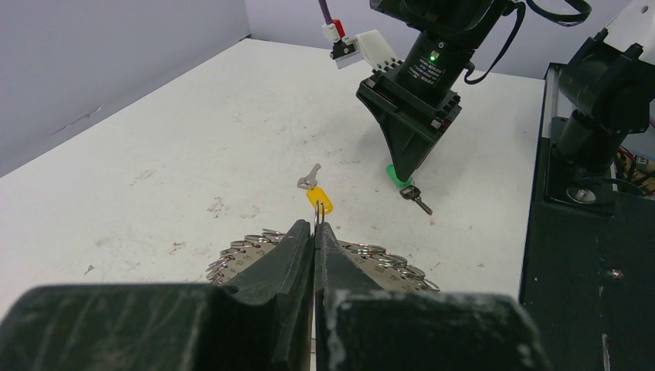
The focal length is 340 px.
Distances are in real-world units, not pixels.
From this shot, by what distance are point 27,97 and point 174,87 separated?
0.24 metres

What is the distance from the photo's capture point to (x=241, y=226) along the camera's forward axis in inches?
15.77

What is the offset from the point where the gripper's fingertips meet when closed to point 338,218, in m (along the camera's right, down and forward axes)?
(0.021, 0.017, 0.251)

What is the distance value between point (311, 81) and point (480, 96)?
0.32 metres

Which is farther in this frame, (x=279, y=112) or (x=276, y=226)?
(x=279, y=112)

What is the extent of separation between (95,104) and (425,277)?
2.210 feet

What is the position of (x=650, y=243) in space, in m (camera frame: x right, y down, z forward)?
(0.340, 0.057, 0.346)

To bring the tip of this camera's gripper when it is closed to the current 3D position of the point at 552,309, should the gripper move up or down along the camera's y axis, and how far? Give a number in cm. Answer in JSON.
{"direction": "down", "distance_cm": 9.3}

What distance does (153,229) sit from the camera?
1.329ft

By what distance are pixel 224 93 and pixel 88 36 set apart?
248mm

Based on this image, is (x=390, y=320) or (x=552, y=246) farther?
(x=552, y=246)

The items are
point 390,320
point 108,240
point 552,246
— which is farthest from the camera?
point 108,240

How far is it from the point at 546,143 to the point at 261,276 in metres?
0.52

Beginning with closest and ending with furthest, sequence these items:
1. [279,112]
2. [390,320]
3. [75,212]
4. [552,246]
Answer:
[390,320] → [552,246] → [75,212] → [279,112]

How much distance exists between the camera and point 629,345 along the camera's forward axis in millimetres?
277

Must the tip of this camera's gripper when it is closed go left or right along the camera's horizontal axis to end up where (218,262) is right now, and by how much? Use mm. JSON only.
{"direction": "left", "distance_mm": 111}

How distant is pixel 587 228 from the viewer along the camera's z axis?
36.6 cm

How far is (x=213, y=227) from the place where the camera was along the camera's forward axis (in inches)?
15.88

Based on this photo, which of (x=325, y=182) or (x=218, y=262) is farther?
(x=325, y=182)

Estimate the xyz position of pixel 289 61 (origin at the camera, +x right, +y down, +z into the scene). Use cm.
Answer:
(-8.2, -28.8, 75.0)

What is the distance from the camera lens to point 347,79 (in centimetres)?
66.8

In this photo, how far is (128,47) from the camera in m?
0.66

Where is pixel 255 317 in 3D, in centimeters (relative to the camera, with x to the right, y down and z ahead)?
(-0.9, 1.7, 4.5)

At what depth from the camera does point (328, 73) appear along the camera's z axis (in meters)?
0.70

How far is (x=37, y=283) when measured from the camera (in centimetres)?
36.4

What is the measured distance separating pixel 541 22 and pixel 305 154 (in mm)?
526

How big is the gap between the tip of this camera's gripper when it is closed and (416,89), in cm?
24.1
